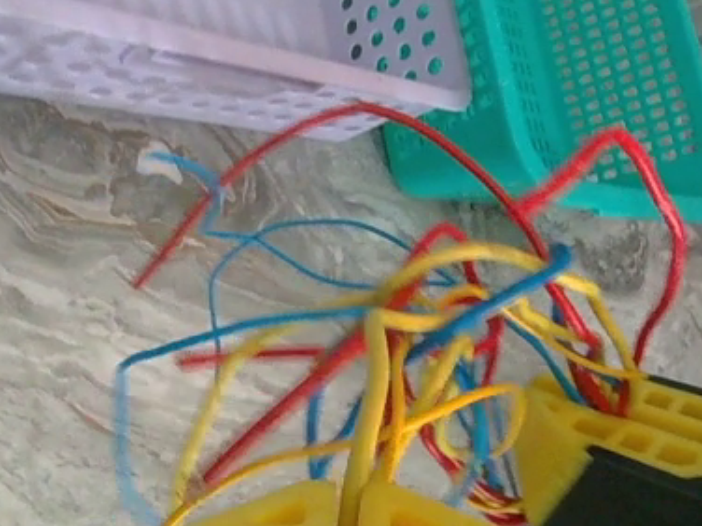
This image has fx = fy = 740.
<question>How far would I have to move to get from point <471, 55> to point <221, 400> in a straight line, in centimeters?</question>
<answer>19.1 cm</answer>
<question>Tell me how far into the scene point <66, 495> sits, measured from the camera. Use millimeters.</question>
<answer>255 mm</answer>
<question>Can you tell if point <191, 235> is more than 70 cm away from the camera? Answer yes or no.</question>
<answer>no</answer>
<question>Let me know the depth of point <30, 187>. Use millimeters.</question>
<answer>272 mm</answer>
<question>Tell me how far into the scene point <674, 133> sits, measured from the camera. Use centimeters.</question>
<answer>50.5 cm</answer>
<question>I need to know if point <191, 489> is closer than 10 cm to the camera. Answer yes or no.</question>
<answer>no</answer>
